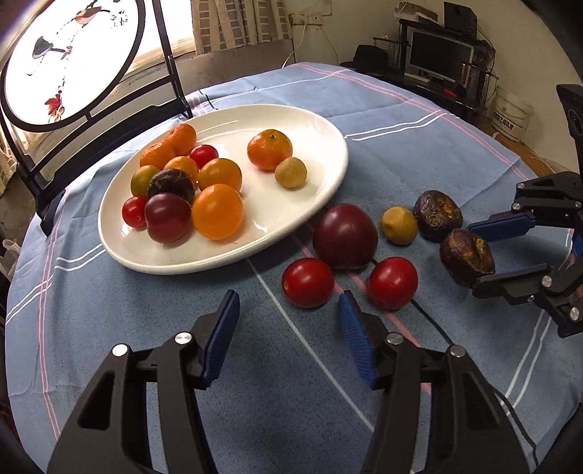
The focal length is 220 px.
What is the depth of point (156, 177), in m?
0.153
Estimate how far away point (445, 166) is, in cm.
21.0
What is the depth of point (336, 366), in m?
0.108
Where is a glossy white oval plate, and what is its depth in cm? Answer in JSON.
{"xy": [276, 211], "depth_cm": 17.5}
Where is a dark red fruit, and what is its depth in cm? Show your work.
Position in the image: (345, 241)
Edge pixels: (321, 218), (371, 259)
Size in pixels = √((371 - 321)² + (259 - 218)²) = 65 px
True size ≈ 3.9 cm
Depth = focal length · true size / size in pixels = 220 · 3.9 / 65 = 13.2 cm
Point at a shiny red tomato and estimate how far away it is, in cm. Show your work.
Position in the image: (308, 280)
Edge pixels: (281, 282), (334, 282)
Size in pixels = 334 - 281 = 53 px
True size ≈ 2.9 cm
Depth = focal length · true size / size in pixels = 220 · 2.9 / 53 = 12.0 cm
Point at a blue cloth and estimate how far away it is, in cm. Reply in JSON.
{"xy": [290, 405], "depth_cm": 9.6}
